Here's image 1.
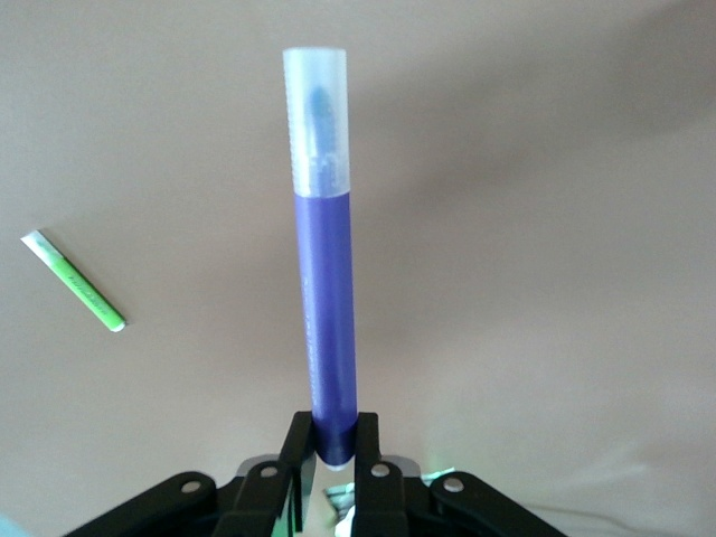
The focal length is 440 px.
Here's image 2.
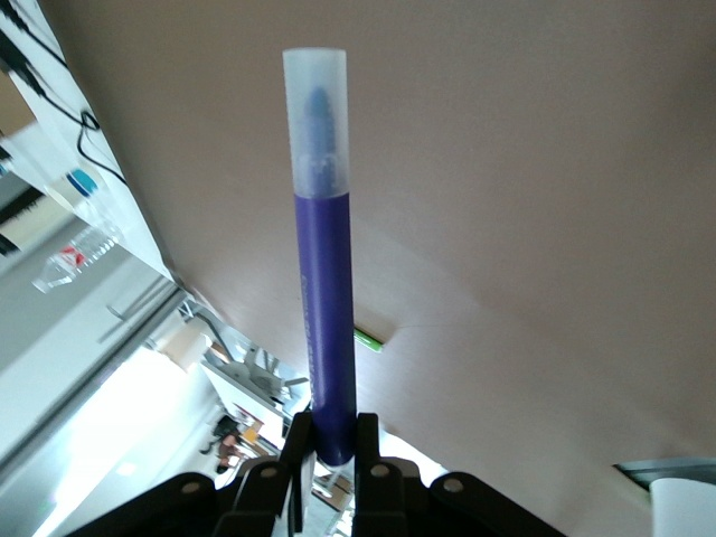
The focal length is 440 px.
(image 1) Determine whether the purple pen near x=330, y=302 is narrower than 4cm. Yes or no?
yes
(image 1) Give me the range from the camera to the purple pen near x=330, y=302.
About 12.9cm from the camera.
